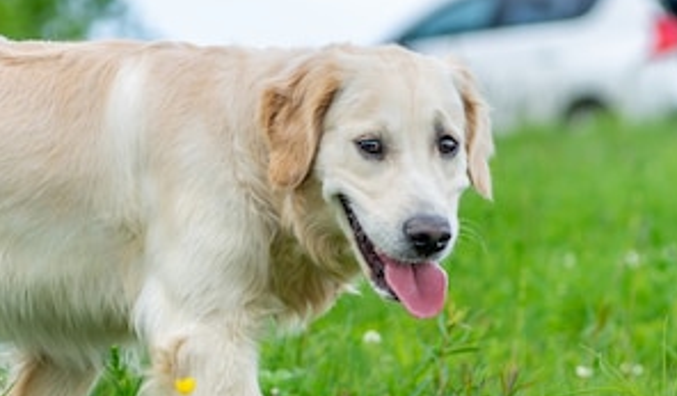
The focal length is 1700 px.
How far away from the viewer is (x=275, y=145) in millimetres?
4171

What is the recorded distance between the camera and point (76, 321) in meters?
4.50

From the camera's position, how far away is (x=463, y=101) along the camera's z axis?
4.48m

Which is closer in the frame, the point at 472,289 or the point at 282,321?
the point at 282,321

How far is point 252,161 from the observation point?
4238 mm

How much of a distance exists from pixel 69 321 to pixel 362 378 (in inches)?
41.6

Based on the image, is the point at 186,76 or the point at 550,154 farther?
the point at 550,154

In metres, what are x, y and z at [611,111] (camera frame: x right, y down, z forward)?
(2.50, -0.80, 15.69)

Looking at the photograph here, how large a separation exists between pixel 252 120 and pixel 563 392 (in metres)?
1.31

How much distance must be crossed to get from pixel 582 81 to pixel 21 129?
11.8 meters

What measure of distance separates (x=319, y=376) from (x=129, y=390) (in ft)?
1.91

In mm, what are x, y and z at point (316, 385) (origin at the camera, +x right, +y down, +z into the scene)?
(-64, 555, 5017)

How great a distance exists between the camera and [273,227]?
4243 mm

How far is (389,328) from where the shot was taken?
6157 millimetres

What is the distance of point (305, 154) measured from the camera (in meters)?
4.15

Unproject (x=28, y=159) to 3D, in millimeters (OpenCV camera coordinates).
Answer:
(-805, -101, 4377)

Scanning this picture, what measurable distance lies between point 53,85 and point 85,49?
162 millimetres

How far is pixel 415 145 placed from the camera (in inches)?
163

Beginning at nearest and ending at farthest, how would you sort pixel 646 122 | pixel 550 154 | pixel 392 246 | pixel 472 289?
pixel 392 246 < pixel 472 289 < pixel 550 154 < pixel 646 122

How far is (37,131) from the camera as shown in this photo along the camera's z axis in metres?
4.37

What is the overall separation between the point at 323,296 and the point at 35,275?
759 mm

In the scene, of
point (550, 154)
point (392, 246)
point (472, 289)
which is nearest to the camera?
point (392, 246)

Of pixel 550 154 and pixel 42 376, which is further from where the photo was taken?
pixel 550 154
